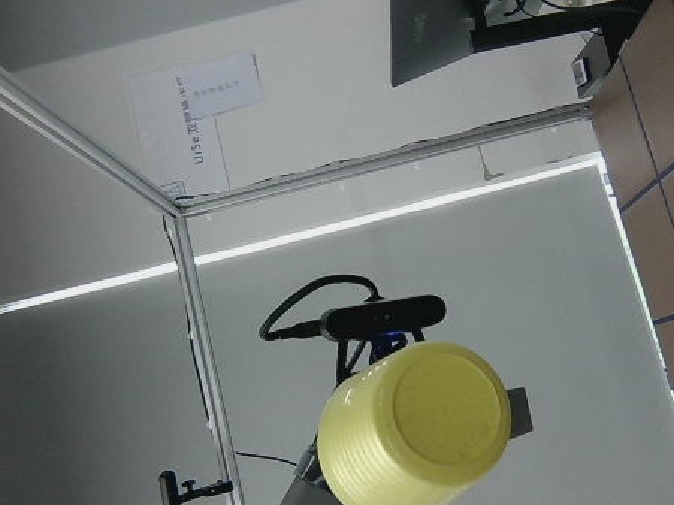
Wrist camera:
gripper opening for the bright yellow IKEA cup at (x=416, y=426) (centimetres) = 6.8
physical length of the bright yellow IKEA cup at (x=416, y=426) (centimetres) = 9.9
the bright yellow IKEA cup at (x=416, y=426) z distance from camera (centimetres) = 30.1
